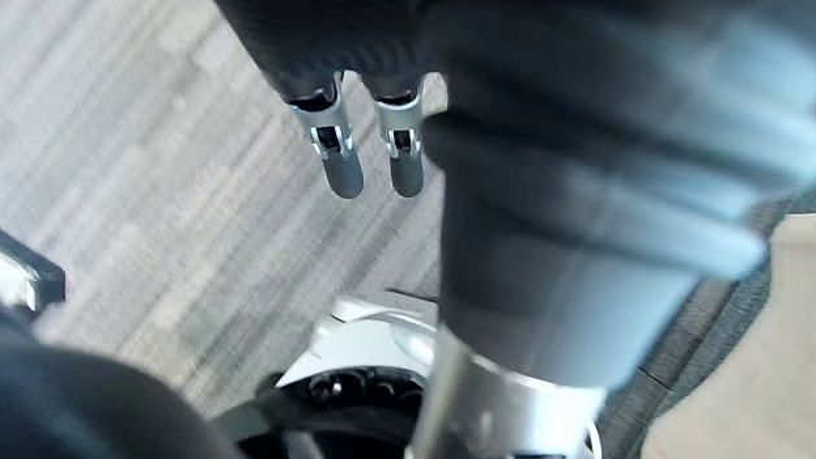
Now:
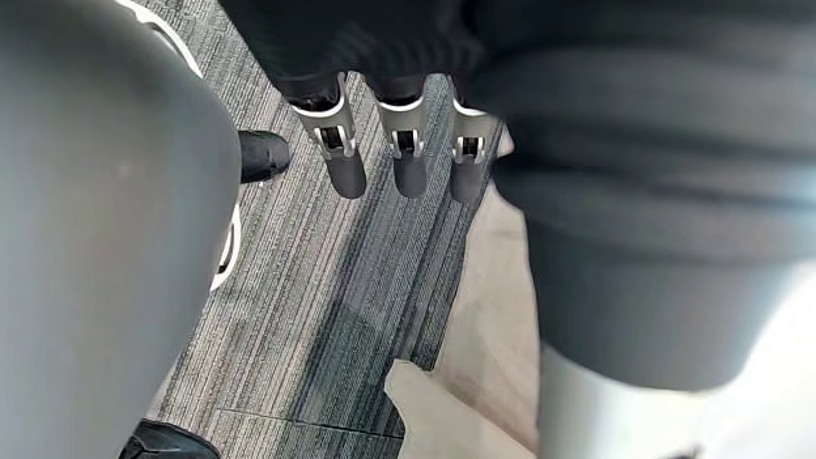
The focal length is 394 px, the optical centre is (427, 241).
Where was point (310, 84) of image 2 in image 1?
on the gripper
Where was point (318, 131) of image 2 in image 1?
on the gripper
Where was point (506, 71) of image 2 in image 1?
on the gripper
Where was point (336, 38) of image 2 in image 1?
on the gripper
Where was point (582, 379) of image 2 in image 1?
on the gripper
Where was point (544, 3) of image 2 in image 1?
on the gripper
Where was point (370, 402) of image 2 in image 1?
hidden
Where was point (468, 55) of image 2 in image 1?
on the gripper
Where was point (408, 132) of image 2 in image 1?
on the gripper
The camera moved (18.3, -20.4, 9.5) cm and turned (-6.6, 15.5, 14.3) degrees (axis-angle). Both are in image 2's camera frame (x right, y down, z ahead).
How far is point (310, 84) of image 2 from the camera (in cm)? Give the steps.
Match in image 1: it moves with the camera, so can't triangulate
Estimated depth ~ 10.8 cm
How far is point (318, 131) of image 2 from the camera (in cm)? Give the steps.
Match in image 1: it moves with the camera, so can't triangulate
Estimated depth ~ 14.1 cm
